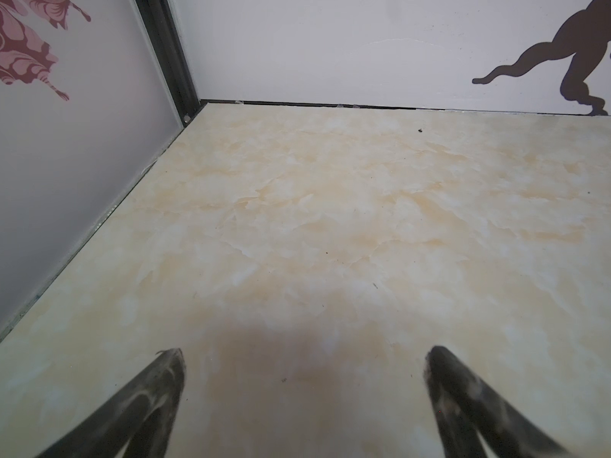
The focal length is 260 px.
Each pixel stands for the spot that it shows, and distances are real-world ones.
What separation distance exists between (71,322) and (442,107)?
0.504 metres

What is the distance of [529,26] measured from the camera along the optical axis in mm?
329

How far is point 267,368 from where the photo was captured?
0.166 metres

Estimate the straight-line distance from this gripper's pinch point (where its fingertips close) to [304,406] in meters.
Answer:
0.076

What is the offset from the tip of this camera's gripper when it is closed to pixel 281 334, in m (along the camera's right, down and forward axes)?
(-0.014, 0.021, 0.082)

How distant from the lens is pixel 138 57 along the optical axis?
34.6 cm

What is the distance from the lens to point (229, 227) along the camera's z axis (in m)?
0.241

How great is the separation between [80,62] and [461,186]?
1.425 feet

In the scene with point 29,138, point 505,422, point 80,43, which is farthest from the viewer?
point 80,43

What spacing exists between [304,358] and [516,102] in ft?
1.508

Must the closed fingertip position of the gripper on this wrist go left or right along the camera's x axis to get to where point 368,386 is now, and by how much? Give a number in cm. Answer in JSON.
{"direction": "right", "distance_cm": 4.0}

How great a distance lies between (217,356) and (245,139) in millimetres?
255

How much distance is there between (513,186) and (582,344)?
0.151 meters

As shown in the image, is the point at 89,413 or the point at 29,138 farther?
the point at 29,138

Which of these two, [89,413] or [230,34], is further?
[230,34]

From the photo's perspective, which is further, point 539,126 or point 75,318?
point 539,126

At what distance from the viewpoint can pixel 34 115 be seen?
24.0 cm

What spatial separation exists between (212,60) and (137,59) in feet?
0.349

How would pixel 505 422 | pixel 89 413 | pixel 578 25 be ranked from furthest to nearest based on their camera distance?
pixel 578 25
pixel 89 413
pixel 505 422

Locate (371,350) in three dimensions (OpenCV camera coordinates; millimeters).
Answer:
(43, 74, 171)

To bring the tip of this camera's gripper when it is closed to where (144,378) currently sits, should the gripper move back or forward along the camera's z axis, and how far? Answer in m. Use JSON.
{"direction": "back", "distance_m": 0.018}

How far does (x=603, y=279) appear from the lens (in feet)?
0.646

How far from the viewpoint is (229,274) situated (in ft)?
0.687

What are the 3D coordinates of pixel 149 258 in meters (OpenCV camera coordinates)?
(-0.135, 0.024, 0.221)

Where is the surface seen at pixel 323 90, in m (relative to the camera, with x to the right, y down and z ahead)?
(0.029, -0.212, 0.409)

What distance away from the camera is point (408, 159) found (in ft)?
0.977

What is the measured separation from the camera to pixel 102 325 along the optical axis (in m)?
0.186
